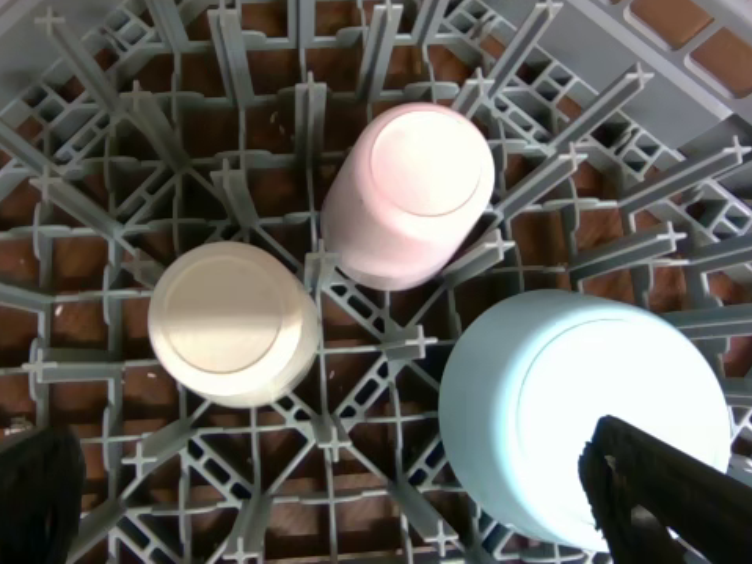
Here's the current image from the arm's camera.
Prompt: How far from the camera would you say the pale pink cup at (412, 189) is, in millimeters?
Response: The range from the camera to the pale pink cup at (412, 189) is 201 mm.

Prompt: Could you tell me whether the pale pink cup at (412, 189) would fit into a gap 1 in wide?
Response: no

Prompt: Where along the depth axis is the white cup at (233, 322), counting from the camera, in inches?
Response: The range from the camera to the white cup at (233, 322) is 7.4 in.

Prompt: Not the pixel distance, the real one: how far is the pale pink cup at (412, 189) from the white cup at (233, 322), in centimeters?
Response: The distance separating the pale pink cup at (412, 189) and the white cup at (233, 322) is roughly 8.6 cm.

